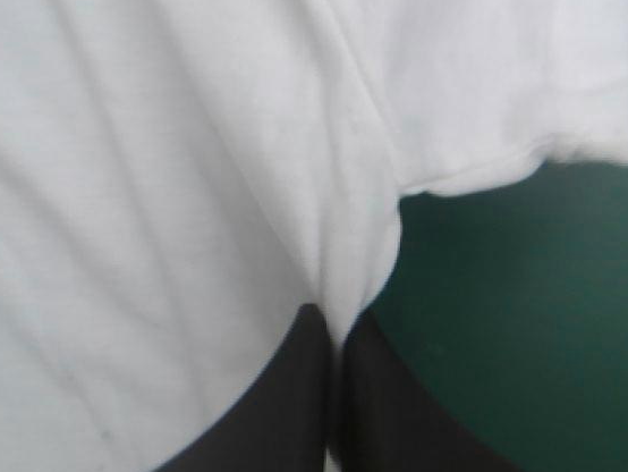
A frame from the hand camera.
How far away from the viewer does the sleeve @ 511,64 sit (inches)?
6.0 inches
Which of point 166,82 and point 2,252 is at the greater distance from the camera?
Point 2,252
Would you say point 562,154 lies more than 3.4 inches from where the camera is? True or false?
True
Does point 576,334 or point 94,406 sit farther from the camera?
Point 94,406
Quick one: depth of point 149,361 (inches)?
8.0 inches
Give me the range from the camera to point 426,237. (in inches)
7.1 inches
What is the distance between point 562,154 and the sleeve @ 511,64, measured point to point (inches)?
1.2 inches
Estimate how far point 426,237 lies from point 576,334 in the physical scene. (in inches)
2.2 inches
